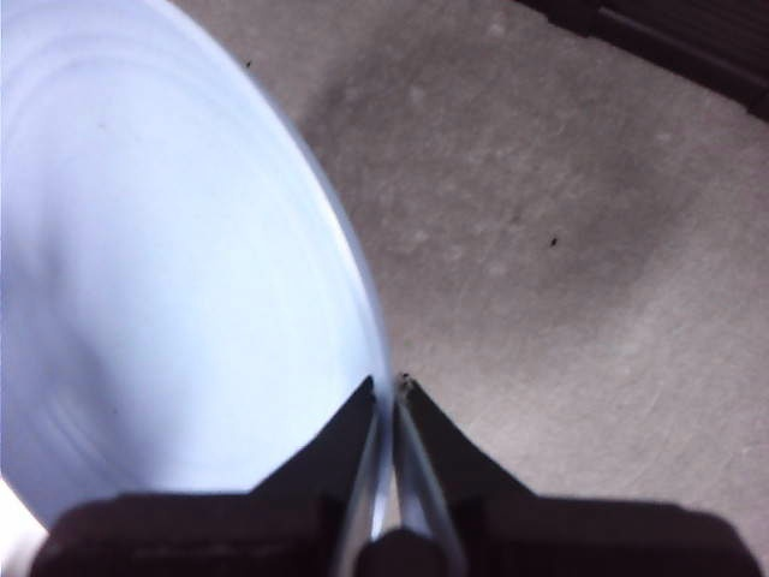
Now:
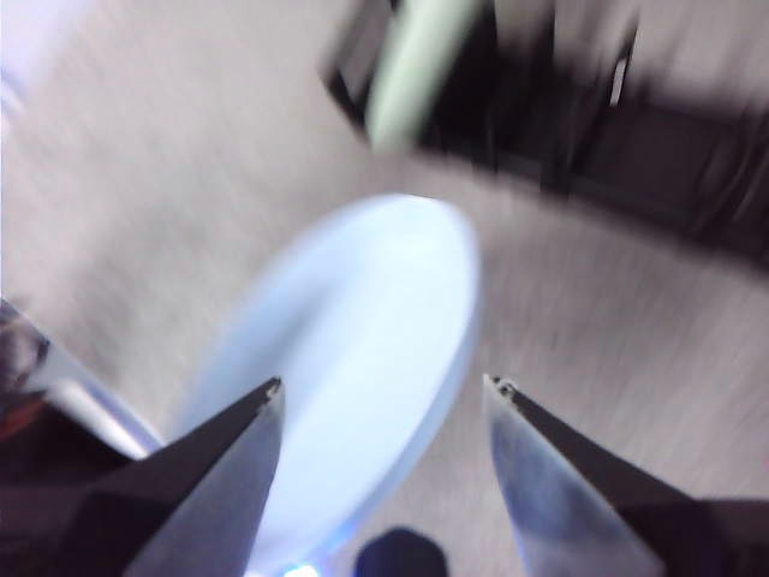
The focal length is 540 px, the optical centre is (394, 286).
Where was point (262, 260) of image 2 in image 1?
hidden
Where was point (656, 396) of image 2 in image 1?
[682, 325]
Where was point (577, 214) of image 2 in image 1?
[603, 50]
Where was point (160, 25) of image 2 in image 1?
out of view
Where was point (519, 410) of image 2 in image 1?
on the gripper
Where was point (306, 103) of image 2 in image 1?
out of view
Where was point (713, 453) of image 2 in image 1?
[743, 401]
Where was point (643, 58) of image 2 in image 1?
out of view
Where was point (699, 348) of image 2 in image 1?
[751, 263]
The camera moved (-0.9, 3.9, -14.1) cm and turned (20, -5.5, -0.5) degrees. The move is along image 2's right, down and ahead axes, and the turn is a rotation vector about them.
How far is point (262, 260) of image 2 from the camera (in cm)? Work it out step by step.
Match in image 1: hidden, so can't triangulate
Depth by eye: about 54.0 cm
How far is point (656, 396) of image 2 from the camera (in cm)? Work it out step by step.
Match in image 1: (682, 325)
Lens distortion: small
With the camera's turn undone = (682, 325) rotated by (-20, 5.5, 0.5) degrees = (784, 541)
Parallax in y = 541 - 396 = 145 px
Pixels from centre = 541 - 286 = 255 px
Depth = (focal length * move down - pixels from centre * move ahead) / parallax = (540 * 3.9 - 255 * (-14.1)) / 145 = (2106 - (-3595.5)) / 145 = 5701.5 / 145 = 39.3 cm
